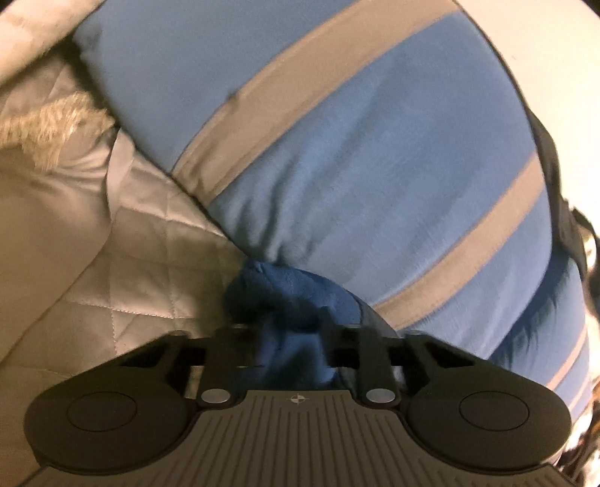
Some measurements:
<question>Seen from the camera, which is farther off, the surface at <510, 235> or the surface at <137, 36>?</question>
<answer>the surface at <510, 235></answer>
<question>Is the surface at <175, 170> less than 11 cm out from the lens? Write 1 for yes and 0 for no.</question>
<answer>0</answer>
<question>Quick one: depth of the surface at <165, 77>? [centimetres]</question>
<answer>approx. 14.6 cm</answer>
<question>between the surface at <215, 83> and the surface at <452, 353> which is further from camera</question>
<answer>the surface at <215, 83></answer>
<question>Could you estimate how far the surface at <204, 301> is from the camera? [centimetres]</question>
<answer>approx. 20.1 cm</answer>
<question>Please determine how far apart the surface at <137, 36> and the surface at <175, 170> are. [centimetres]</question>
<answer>approx. 11.2 cm</answer>
